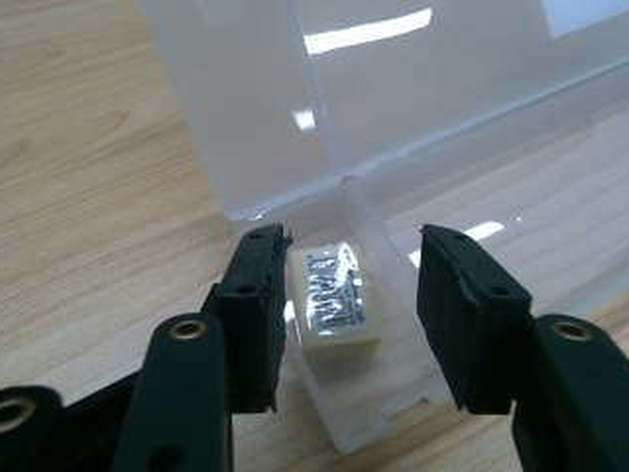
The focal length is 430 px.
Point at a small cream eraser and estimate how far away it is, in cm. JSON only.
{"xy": [337, 321], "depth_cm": 12.3}
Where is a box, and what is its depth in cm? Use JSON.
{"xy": [514, 122], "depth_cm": 17.2}
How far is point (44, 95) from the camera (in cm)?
20.0
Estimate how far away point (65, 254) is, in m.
0.152
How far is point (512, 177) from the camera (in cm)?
16.9
